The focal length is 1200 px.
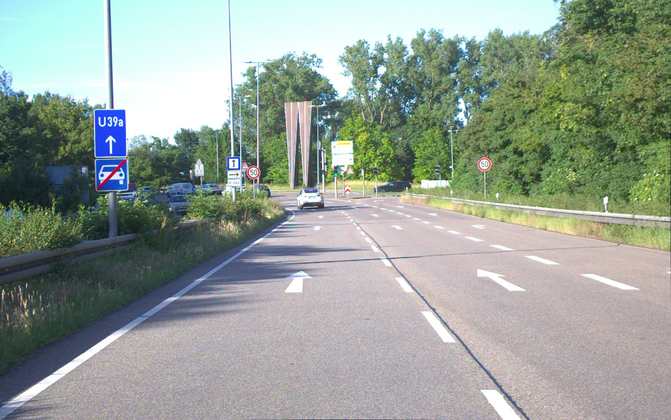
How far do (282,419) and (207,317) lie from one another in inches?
264

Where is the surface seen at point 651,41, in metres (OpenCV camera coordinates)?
(11.52, -5.88, 43.30)

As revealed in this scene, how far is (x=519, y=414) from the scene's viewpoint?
8.51m

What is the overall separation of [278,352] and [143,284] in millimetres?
6735

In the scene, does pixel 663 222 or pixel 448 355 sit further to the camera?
pixel 663 222

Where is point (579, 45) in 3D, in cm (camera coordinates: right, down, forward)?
(1128, -727, 5471)

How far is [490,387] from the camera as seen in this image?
9.53 meters

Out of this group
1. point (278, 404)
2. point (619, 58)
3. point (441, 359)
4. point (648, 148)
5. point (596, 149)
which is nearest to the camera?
point (278, 404)

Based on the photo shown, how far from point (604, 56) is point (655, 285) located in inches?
1463

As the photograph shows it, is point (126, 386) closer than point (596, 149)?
Yes

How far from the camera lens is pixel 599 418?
8194 millimetres

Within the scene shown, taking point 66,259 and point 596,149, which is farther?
point 596,149

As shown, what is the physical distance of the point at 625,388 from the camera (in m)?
9.49

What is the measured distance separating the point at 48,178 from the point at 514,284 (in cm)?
5697

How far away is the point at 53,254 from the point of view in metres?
15.9

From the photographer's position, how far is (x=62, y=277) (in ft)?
52.6

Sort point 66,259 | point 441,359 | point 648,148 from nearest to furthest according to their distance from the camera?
1. point 441,359
2. point 66,259
3. point 648,148

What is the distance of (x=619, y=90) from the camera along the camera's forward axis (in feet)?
162

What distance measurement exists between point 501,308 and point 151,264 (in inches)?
280

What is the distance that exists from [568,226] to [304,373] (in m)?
33.1

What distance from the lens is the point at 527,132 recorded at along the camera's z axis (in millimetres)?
78142

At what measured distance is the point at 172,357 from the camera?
11.2 meters

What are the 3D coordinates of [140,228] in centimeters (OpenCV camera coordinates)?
(-370, 44, 2303)
